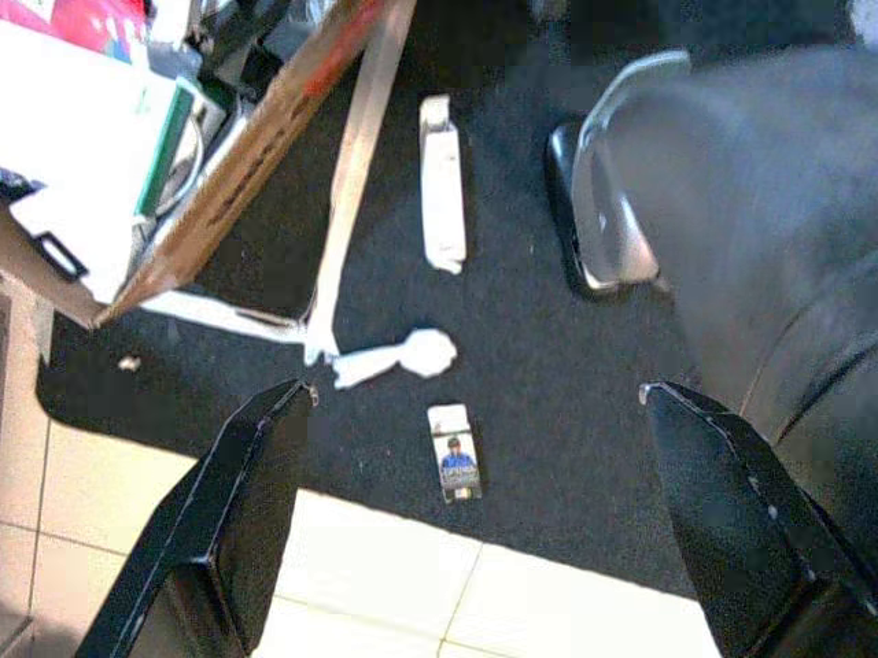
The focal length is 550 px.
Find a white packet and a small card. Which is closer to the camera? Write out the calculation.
White packet: at (439, 183), depth ≈ 55.8 cm
Small card: at (453, 470), depth ≈ 66.0 cm
Compare the depths: 55.8 < 66.0
Answer: white packet
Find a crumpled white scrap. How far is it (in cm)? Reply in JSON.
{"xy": [399, 359], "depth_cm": 62.2}
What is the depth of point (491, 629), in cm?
76.2
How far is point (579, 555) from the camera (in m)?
0.720
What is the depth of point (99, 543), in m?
0.745
